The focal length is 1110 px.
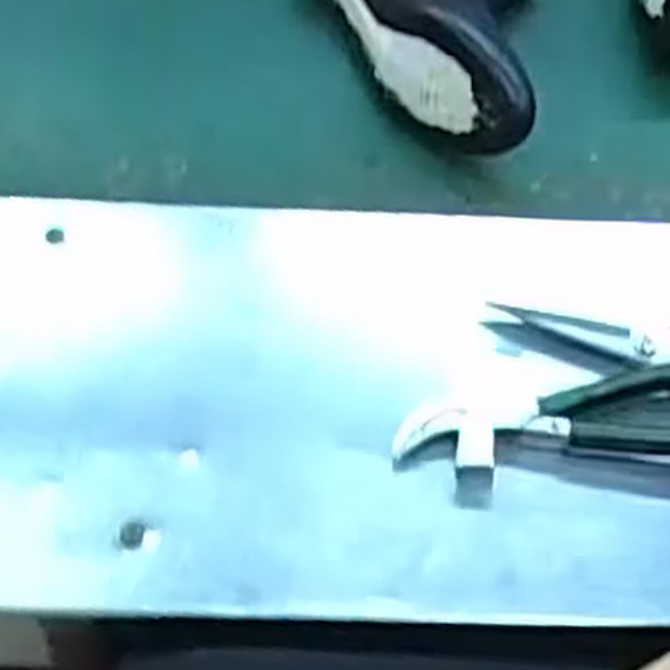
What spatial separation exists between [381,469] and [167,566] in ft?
0.343

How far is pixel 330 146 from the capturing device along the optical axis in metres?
0.683

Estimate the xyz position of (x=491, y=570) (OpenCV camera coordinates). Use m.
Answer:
(0.070, 0.105, 0.489)

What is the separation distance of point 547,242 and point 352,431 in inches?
5.95

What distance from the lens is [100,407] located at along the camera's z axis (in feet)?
1.823

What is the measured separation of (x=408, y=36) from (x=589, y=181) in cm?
13.7

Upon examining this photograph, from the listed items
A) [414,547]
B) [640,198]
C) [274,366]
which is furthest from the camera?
[640,198]

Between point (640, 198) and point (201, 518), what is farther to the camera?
point (640, 198)

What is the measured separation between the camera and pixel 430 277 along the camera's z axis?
582mm

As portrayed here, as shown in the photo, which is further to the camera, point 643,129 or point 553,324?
point 643,129

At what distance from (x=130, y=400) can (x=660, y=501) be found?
10.25 inches

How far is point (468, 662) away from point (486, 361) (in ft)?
0.482

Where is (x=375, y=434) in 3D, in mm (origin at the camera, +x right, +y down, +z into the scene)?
(20, 48, 535)

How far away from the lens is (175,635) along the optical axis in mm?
486

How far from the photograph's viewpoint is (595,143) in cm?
68.7

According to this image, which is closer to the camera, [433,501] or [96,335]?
[433,501]

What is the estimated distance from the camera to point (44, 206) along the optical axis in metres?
0.613

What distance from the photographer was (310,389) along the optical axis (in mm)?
548

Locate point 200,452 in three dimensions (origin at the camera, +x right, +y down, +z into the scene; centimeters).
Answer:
(-6.2, 5.5, 53.3)

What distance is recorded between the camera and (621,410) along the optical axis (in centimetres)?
51.9

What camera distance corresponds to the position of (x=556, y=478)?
514 mm

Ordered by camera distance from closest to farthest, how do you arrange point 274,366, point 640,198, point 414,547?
point 414,547 → point 274,366 → point 640,198

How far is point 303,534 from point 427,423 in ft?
0.268
